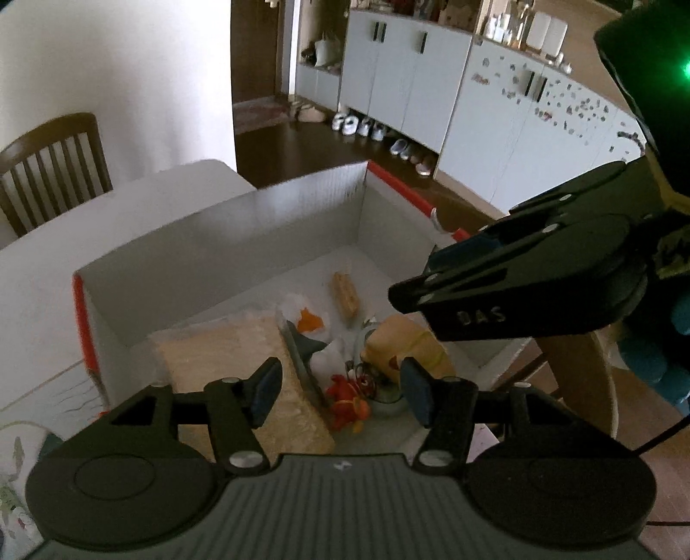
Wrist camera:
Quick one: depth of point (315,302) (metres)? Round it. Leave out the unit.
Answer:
0.3
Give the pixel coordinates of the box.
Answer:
(242,241)
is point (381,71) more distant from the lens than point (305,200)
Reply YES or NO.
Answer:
YES
